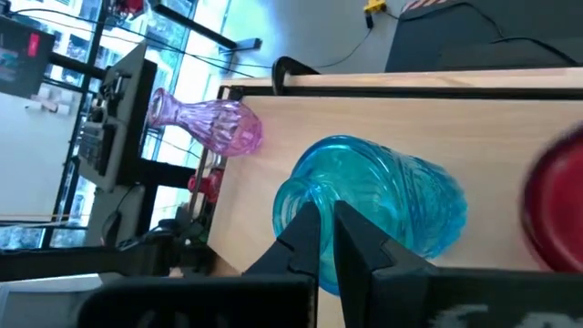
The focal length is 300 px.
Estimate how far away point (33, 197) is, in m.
2.506
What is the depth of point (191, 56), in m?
2.805
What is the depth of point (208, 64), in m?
2.830
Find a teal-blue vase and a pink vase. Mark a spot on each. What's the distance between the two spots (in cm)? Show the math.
Teal-blue vase: pixel (397, 188), depth ~ 11.9 cm
Pink vase: pixel (221, 123), depth ~ 29.4 cm
Offset in the image plane ~ 12.6 cm
Depth offset = 29.4 - 11.9 = 17.5 cm
Total distance = sqrt(offset in the image plane**2 + depth offset**2) = sqrt(12.6**2 + 17.5**2) = 21.6 cm
